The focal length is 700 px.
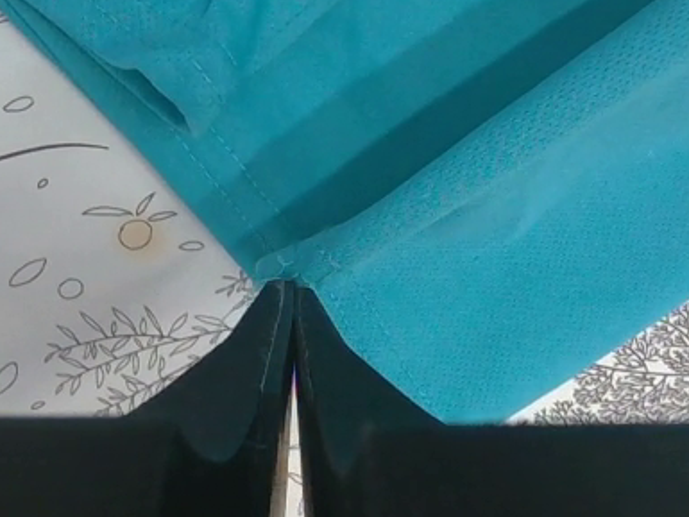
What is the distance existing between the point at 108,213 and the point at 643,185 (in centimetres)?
14.0

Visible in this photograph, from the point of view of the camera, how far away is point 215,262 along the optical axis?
183 millimetres

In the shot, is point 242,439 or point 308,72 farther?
point 308,72

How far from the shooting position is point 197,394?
86 millimetres

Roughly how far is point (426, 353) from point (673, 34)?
100mm

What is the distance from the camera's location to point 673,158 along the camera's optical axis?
0.626 feet

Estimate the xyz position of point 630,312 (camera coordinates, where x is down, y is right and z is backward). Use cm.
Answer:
(1.5, 8.2, -20.8)

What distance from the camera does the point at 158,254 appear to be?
17.8 cm

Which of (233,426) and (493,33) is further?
(493,33)

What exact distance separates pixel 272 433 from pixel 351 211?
107mm

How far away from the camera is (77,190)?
6.56 inches

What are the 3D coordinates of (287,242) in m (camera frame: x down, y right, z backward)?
(-0.004, -0.015, -0.179)

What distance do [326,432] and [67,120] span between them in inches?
4.65

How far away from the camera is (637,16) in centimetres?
16.0

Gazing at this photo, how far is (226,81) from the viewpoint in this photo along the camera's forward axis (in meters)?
0.157

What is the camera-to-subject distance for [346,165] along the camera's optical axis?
0.175 metres

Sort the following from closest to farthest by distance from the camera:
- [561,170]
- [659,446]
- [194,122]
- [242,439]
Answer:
[659,446] < [242,439] < [194,122] < [561,170]

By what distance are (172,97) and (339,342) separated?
0.074 meters

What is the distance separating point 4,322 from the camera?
17.6cm

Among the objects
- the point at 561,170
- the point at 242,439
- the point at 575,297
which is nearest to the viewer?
the point at 242,439

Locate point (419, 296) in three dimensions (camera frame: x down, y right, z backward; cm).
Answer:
(1.0, 2.0, -19.1)

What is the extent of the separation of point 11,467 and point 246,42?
0.136m

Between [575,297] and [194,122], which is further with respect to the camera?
[575,297]
